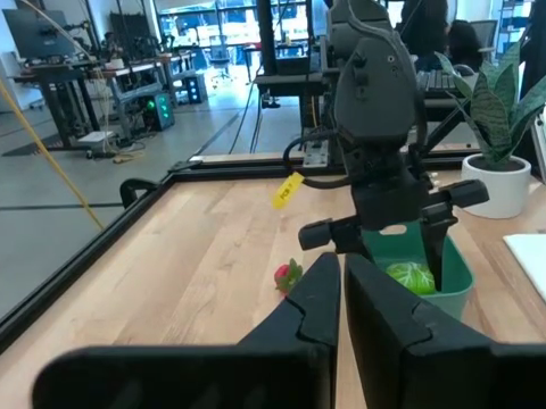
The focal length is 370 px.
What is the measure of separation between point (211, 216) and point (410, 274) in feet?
1.30

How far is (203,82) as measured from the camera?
5.17m

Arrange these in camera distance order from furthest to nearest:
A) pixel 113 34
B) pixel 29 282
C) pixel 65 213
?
pixel 113 34 > pixel 65 213 > pixel 29 282

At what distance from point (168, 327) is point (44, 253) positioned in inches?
92.22

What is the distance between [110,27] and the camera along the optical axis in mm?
4335

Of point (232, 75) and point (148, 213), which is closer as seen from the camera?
point (148, 213)

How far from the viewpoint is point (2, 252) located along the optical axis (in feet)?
8.03

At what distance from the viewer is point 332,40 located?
1.110ft

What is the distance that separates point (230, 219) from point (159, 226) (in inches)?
4.67

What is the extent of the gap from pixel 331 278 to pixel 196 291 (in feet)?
1.33

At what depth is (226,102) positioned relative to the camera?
5.37m

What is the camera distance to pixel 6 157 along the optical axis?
4624 mm

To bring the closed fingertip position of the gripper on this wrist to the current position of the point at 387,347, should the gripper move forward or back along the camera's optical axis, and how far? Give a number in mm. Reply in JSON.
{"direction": "back", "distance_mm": 42}

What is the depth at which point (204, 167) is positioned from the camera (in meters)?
0.85

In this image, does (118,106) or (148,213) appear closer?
(148,213)

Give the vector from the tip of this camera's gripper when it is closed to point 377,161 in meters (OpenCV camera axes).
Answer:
(0.068, -0.057, 0.200)

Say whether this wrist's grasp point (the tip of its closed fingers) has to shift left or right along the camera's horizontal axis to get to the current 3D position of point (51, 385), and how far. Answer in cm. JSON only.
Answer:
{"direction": "left", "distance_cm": 4.3}

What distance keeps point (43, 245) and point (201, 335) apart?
98.06 inches

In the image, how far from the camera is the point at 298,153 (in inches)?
34.22

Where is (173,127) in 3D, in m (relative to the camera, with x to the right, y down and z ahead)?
(-1.291, -1.008, 4.996)

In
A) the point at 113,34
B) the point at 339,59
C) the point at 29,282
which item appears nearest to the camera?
the point at 339,59

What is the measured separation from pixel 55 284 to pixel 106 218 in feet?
7.78

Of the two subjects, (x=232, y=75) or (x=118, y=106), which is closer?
(x=118, y=106)

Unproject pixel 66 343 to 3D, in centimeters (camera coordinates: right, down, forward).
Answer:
(-21.6, 14.7, 40.6)

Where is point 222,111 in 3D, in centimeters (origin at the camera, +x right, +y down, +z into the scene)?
(-69.1, -129.4, 525.2)

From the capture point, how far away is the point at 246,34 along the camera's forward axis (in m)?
4.63

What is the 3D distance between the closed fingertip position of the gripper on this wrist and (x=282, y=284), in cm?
32.5
